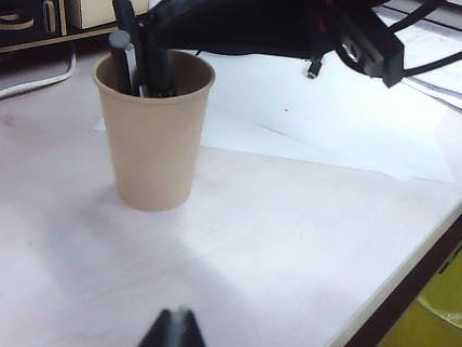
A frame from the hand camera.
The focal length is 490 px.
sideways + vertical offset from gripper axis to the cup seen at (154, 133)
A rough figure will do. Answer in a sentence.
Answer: Aligning the claw with the cup seen at (154, 133) in the gripper's frame takes 4 cm to the left and 7 cm down.
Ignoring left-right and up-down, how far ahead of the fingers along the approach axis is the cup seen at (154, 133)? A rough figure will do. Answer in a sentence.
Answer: Moving straight along its axis, the tool tip reaches the level of the cup seen at (154, 133) after 19 cm.
